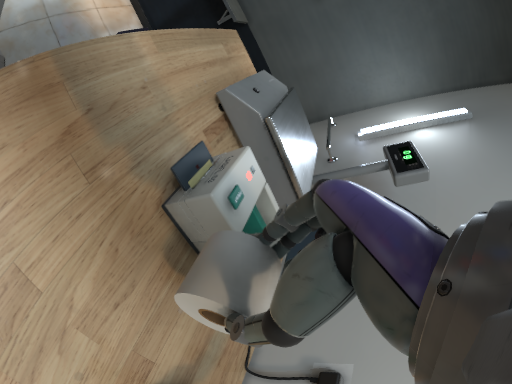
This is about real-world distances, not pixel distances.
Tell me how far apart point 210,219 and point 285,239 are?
4.70 inches

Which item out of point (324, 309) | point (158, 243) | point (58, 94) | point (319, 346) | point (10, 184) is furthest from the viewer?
point (319, 346)

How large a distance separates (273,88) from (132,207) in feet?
1.582

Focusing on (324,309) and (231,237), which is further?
(231,237)

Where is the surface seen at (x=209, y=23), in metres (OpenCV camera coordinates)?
(-0.315, -1.141, 1.244)

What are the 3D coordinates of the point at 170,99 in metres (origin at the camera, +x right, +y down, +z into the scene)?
(-0.142, -0.154, 0.343)

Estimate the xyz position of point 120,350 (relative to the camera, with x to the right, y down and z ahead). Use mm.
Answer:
(-157, 184, 189)

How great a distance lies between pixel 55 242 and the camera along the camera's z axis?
0.535 feet

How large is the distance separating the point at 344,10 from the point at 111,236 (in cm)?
150.9

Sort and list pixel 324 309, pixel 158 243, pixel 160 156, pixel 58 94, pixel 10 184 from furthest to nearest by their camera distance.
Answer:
pixel 160 156 → pixel 158 243 → pixel 58 94 → pixel 10 184 → pixel 324 309

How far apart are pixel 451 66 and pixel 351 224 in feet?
5.449

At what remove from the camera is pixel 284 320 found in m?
0.083

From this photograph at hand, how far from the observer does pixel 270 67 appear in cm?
134.2

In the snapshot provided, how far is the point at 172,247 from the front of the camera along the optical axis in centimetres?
30.2

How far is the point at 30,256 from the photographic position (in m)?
0.135

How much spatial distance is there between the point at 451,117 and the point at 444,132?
126 millimetres

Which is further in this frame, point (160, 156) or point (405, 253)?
point (160, 156)

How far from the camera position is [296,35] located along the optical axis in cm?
116.6

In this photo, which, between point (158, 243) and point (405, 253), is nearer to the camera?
point (405, 253)

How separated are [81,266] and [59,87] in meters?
0.204

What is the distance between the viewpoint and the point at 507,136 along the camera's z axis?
49.8cm

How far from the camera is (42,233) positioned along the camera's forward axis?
0.499 feet

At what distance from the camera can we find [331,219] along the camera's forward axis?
0.095 m
